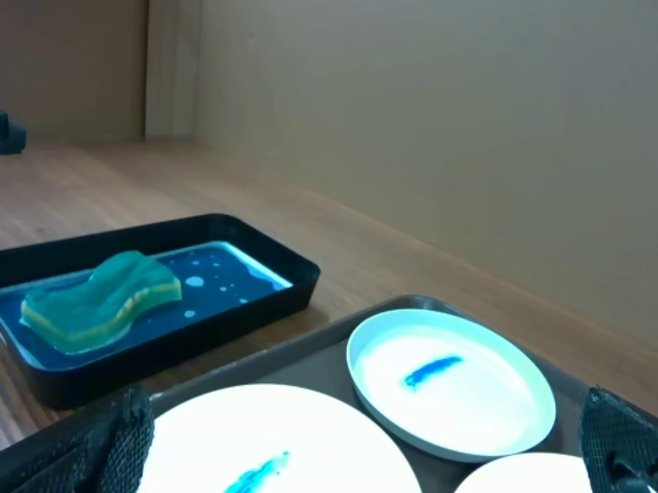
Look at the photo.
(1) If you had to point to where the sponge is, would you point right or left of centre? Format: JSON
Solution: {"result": "left"}
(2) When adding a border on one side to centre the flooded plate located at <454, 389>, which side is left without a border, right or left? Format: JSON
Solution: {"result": "left"}
